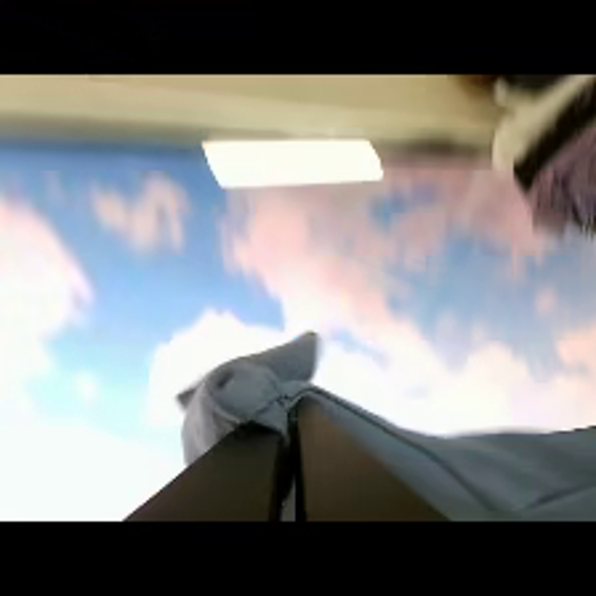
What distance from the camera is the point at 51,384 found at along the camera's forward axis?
590mm

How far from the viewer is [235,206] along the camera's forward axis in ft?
2.473

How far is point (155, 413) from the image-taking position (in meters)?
0.618

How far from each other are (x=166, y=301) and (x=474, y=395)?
0.388 meters

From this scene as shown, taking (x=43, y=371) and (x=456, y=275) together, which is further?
(x=456, y=275)

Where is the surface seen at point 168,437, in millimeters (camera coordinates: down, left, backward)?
(124, 105, -613)

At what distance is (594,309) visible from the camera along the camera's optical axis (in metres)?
0.925

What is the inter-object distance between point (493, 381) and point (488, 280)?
15.6cm

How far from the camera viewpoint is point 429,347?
781 millimetres

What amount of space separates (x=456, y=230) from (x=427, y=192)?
0.067m

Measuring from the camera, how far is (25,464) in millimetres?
558

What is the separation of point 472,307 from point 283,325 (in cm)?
28.4

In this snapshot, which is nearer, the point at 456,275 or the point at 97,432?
the point at 97,432

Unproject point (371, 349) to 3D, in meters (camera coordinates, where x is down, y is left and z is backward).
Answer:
(0.048, -0.108, -0.745)

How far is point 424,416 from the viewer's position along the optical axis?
72.9 centimetres

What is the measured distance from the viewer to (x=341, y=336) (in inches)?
29.01

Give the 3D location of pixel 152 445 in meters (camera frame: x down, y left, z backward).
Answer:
(0.130, 0.118, -0.604)

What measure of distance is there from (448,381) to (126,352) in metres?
0.382

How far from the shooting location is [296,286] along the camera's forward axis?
2.446 feet

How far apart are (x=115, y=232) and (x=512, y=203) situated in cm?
63.1
